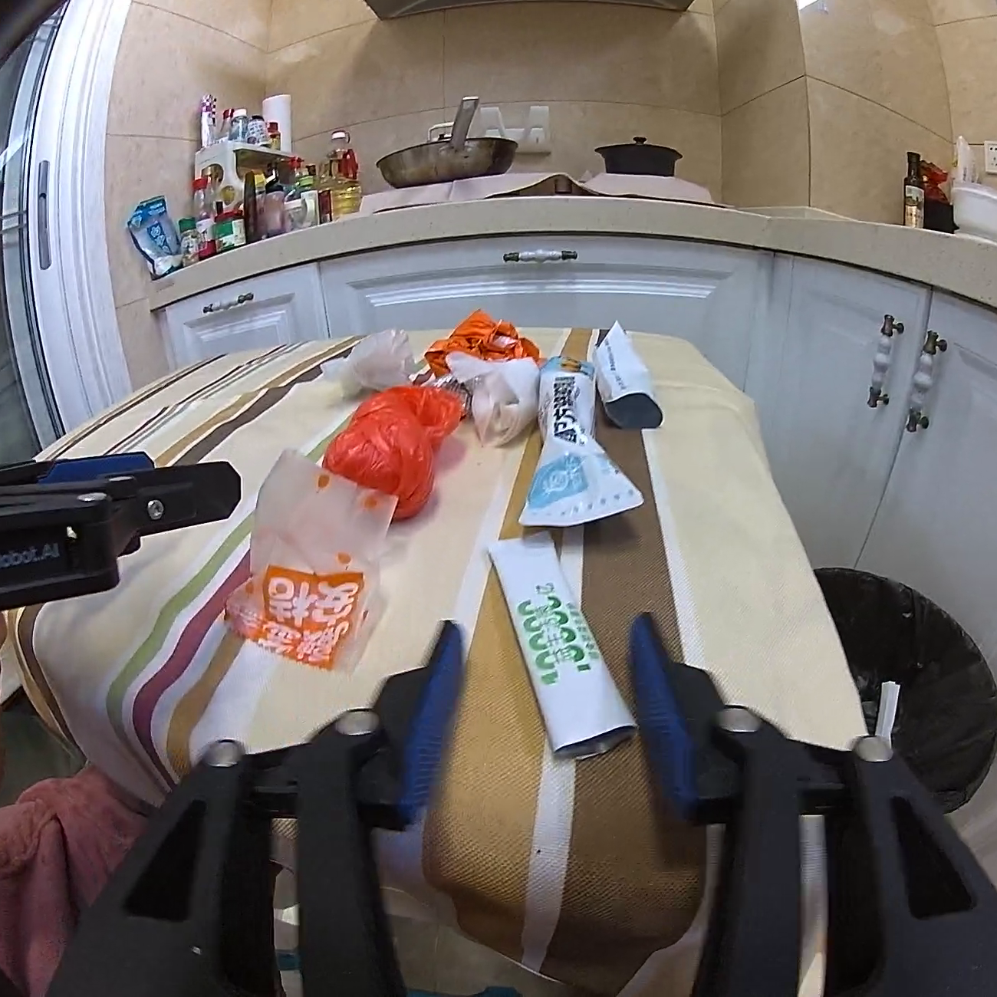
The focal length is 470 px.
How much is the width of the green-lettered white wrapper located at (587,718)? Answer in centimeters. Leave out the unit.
1.9
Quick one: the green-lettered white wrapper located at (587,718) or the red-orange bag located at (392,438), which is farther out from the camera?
red-orange bag
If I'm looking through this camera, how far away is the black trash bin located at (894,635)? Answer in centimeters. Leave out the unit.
37.7
